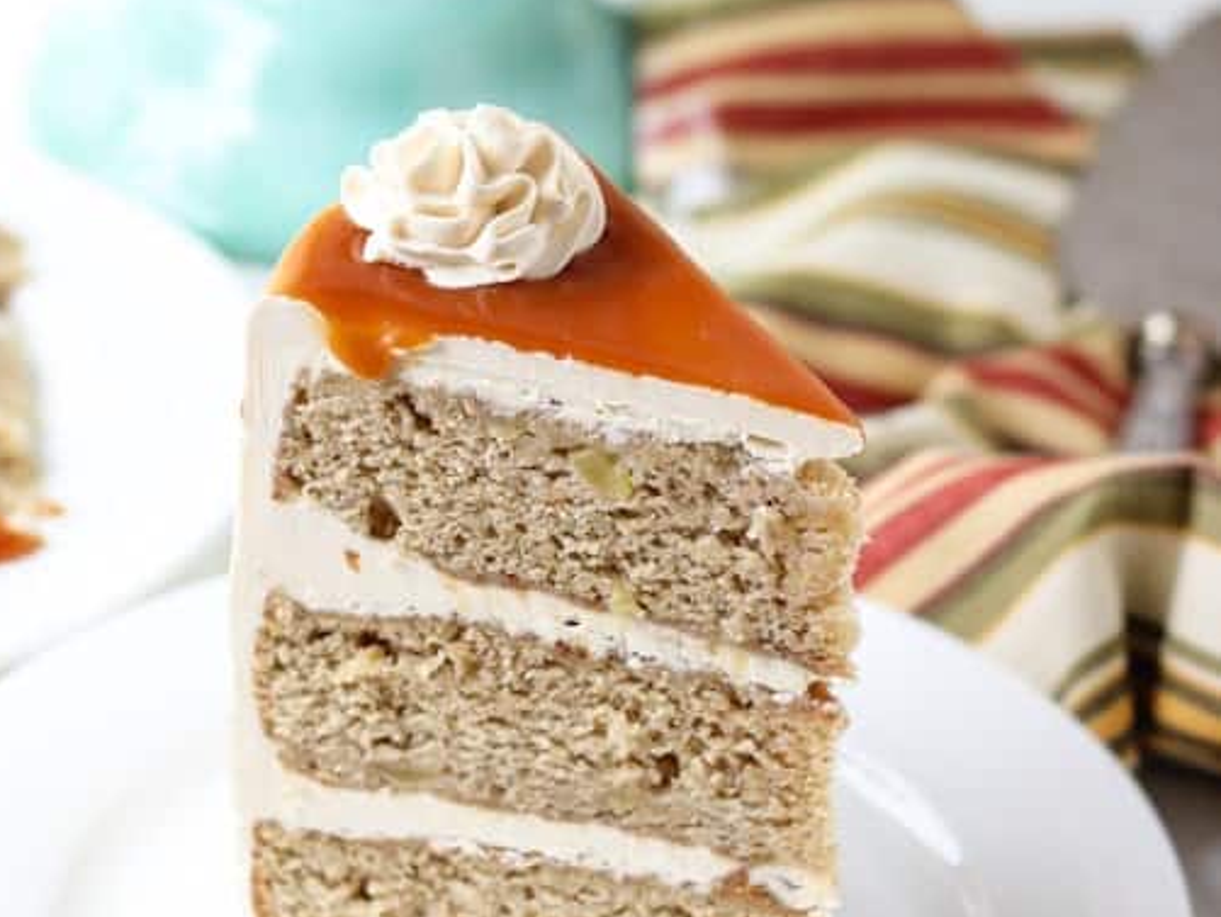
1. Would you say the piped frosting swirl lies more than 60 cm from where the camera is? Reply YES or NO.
YES
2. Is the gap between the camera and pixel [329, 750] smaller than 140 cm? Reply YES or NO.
YES
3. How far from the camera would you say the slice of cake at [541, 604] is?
I'd estimate 87.4 cm.
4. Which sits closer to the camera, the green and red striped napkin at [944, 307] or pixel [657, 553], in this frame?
It's pixel [657, 553].
